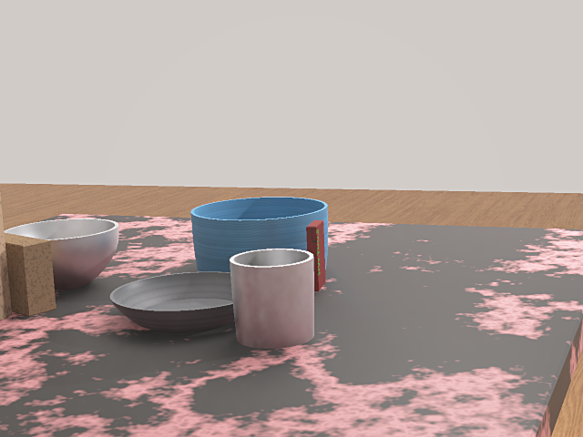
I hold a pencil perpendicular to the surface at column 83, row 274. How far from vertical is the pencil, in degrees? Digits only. 49
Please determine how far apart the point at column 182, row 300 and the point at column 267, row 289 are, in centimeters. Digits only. 16
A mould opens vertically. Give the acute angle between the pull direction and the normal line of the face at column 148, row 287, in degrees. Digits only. 54
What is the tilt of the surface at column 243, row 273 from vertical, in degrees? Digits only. 0
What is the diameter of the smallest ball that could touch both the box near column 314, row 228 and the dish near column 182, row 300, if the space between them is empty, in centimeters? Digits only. 5
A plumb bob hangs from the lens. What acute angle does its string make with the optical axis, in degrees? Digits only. 80
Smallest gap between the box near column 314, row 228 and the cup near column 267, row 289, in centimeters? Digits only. 10
